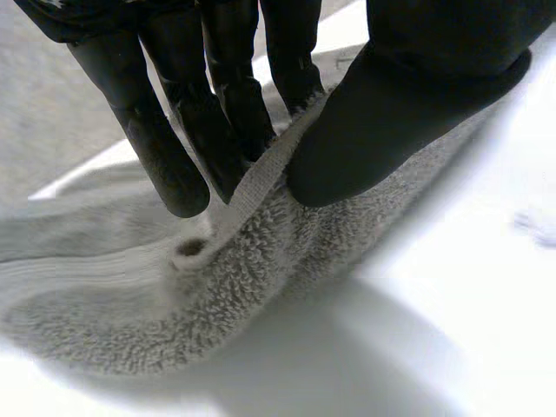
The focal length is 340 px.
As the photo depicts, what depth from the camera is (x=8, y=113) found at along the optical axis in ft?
1.815

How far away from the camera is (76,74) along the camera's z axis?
58.9cm

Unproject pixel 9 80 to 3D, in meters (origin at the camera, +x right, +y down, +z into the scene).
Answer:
(-0.433, -0.210, 0.543)

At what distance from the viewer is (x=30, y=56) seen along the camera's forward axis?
549 mm

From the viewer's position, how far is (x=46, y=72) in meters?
0.566

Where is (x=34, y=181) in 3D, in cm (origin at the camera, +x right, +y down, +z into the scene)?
(-43.3, -5.4, 59.8)

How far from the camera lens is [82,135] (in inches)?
24.38

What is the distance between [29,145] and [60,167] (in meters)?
0.057

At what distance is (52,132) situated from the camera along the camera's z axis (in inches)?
23.36

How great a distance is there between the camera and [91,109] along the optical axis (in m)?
0.616

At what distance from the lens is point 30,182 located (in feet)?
1.955

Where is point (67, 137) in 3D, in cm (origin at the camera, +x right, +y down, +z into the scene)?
(-38.0, -13.2, 60.8)

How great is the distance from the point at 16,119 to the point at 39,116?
0.032 metres

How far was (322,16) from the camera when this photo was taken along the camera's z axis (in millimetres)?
819
